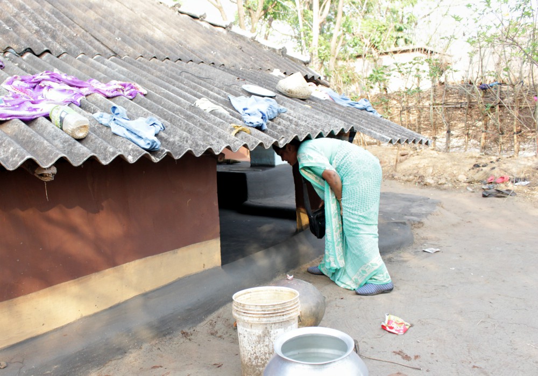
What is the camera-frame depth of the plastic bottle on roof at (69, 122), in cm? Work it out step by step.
Edge pixels: (51, 109), (88, 133)
Real size across the line of sight: about 31.3 cm
Apparent size = sqrt((88 - 51)^2 + (133 - 109)^2) = 44 px
Focal length: about 450 px
Depth = focal length * real size / apparent size = 450 * 31.3 / 44 = 320.1 cm
